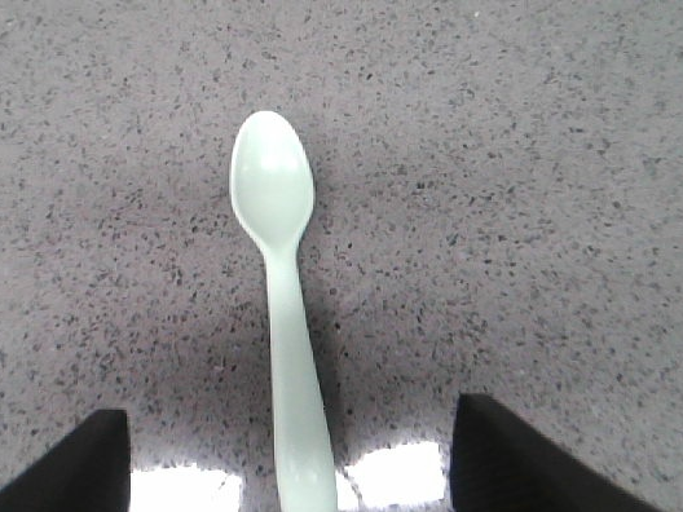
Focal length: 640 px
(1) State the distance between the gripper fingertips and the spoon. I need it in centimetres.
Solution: roughly 12.3 centimetres
